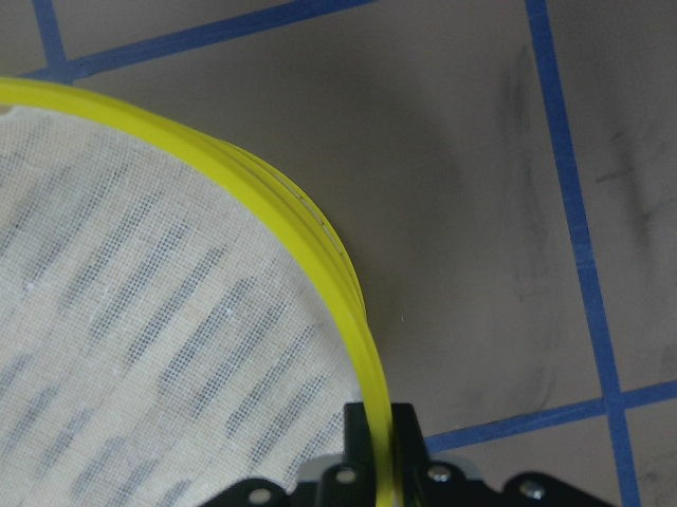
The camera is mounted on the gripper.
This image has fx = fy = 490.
Q: Between pixel (x=525, y=491) and pixel (x=202, y=216), which is at greater depth? Use a full sentence.
A: Of the two, pixel (x=525, y=491) and pixel (x=202, y=216), the farther is pixel (x=202, y=216).
Q: what is distance of pixel (x=277, y=390) to the camera
Use a full sentence.
A: The distance between the lens and pixel (x=277, y=390) is 17.0 centimeters.
Q: What distance is pixel (x=213, y=95) from the camera at? Use a full sentence.
A: Pixel (x=213, y=95) has a depth from the camera of 24.8 centimeters.
Q: Work out how far pixel (x=403, y=276) is from the camera's viewpoint. Use a full sentence.
A: The distance between the camera and pixel (x=403, y=276) comes out to 25.7 centimeters.
Q: How far away does pixel (x=69, y=75) sit from the point where this was shot? Use a full sentence.
A: The camera depth at pixel (x=69, y=75) is 24.8 centimeters.
Q: Less than 30 centimeters between the lens and pixel (x=227, y=219)?
A: yes
Q: How far apart are pixel (x=213, y=95) and pixel (x=403, y=276) in real space, point to point? Use a full sentence.
A: The actual distance between pixel (x=213, y=95) and pixel (x=403, y=276) is close to 13.5 centimeters.
Q: Between pixel (x=202, y=216) and pixel (x=227, y=219), how far is it? Use a full sentence.
A: The distance of pixel (x=227, y=219) from pixel (x=202, y=216) is about 0.9 centimeters.
